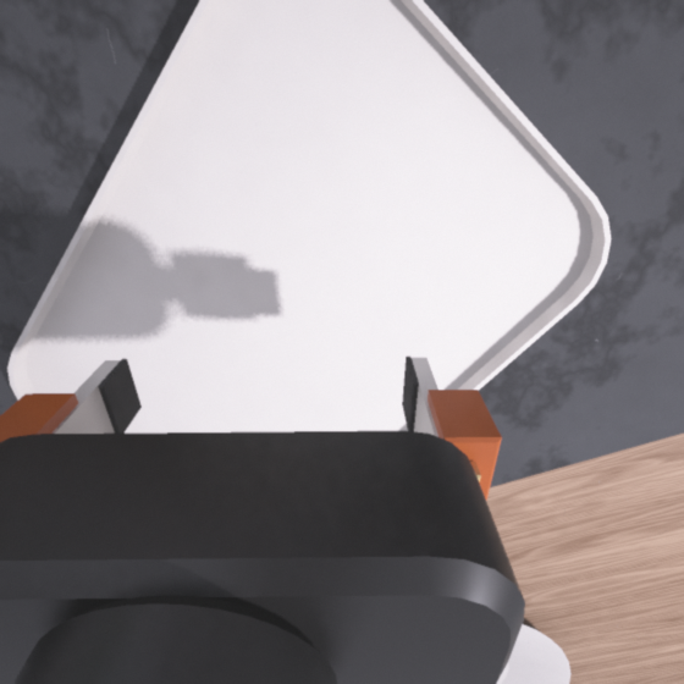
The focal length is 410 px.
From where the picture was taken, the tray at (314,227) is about 21.3 cm away.
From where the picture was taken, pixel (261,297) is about 23.0 cm away.
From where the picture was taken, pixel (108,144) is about 19.9 cm away.
